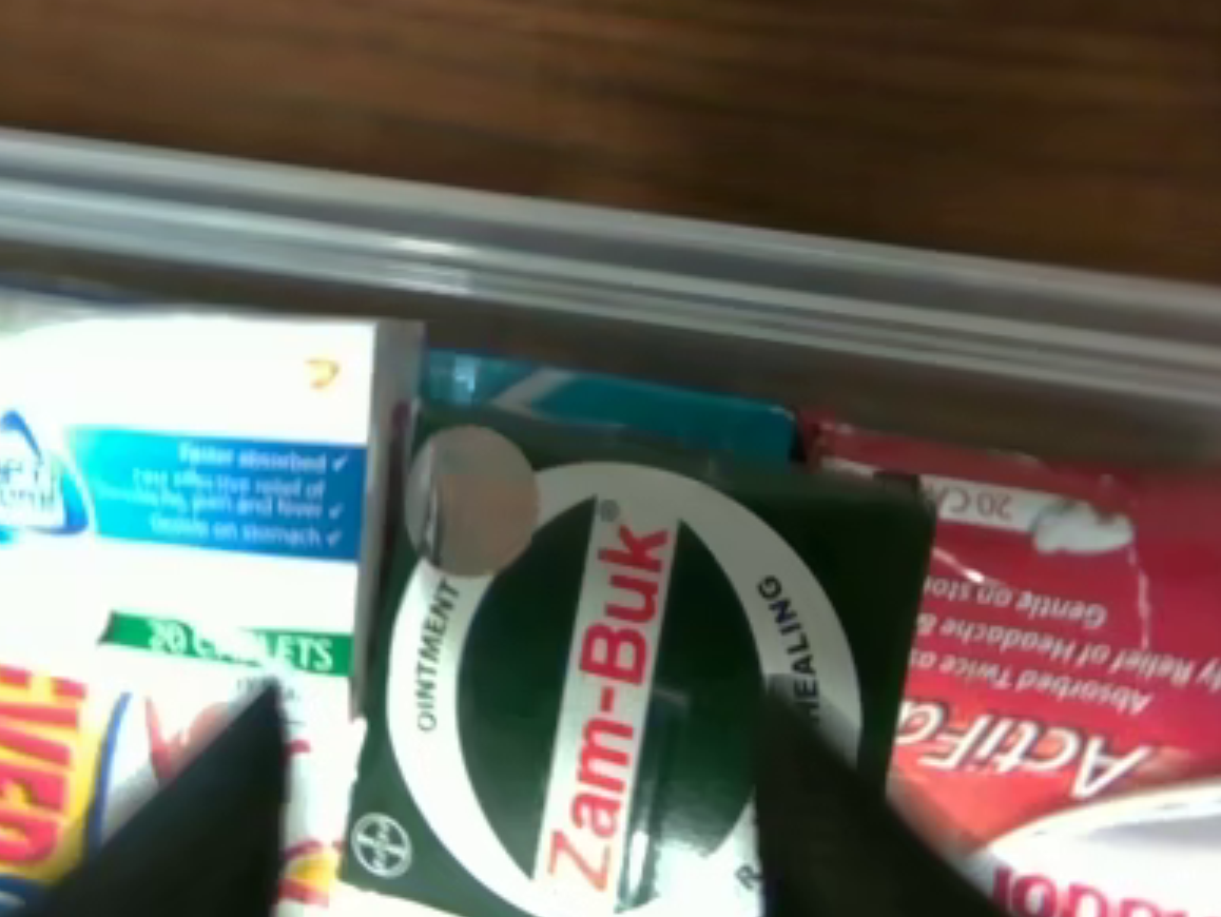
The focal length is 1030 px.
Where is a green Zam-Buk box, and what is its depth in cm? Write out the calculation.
Position in the image: (703, 580)
Opposite edges: (377, 654), (889, 741)
Apparent size = sqrt((889 - 377)^2 + (741 - 654)^2) = 519 px
Actual size: about 6.3 cm
Distance = focal length * actual size / apparent size = 1030 * 6.3 / 519 = 12.5 cm
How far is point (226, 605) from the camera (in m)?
0.122
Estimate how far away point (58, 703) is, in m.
0.157
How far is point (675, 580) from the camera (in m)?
0.119
